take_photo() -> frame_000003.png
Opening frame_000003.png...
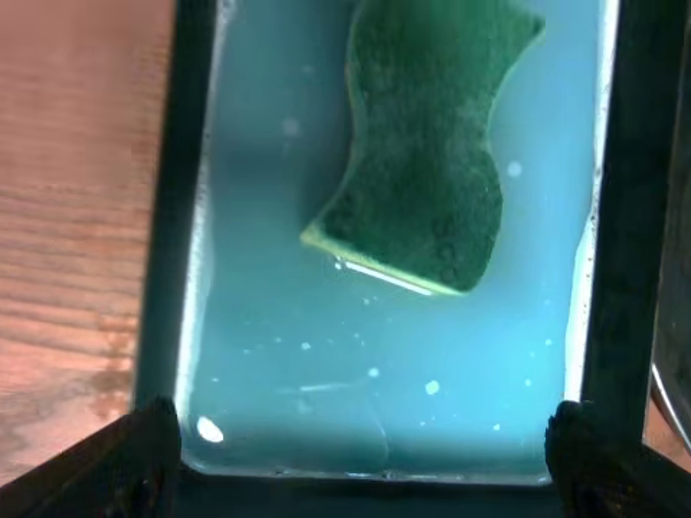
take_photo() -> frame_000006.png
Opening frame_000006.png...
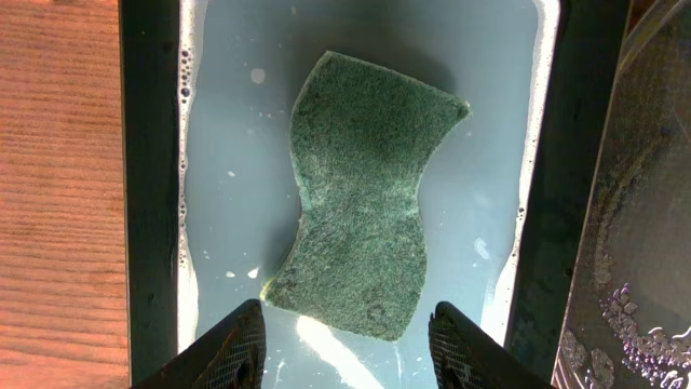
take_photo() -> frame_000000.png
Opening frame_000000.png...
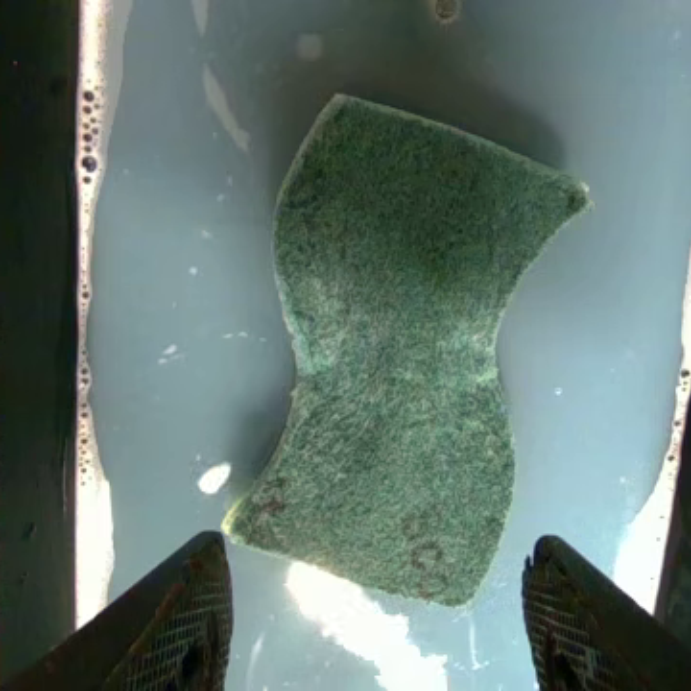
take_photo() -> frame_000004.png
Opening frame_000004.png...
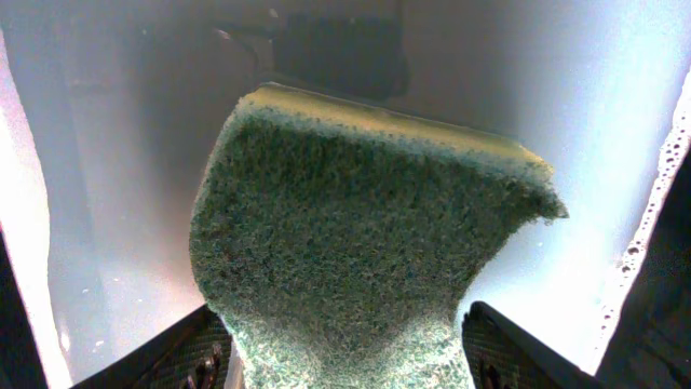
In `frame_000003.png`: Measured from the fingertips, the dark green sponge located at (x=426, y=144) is 114 mm away.
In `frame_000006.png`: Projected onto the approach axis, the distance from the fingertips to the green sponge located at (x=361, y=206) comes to 64 mm.
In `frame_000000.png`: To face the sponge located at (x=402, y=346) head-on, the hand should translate 6 mm right and 5 mm up.
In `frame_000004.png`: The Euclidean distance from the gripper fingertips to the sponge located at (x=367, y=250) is 31 mm.
